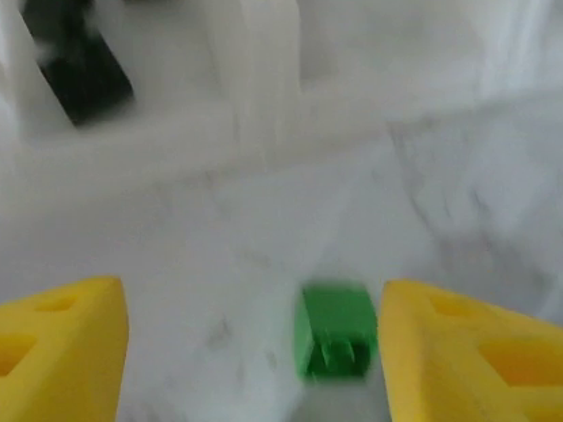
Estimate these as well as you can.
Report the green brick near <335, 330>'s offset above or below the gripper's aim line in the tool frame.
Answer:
down by 0.105 metres
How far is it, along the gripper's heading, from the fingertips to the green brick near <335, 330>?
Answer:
~0.085 metres
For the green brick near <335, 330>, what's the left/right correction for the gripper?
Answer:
right by 0.034 metres
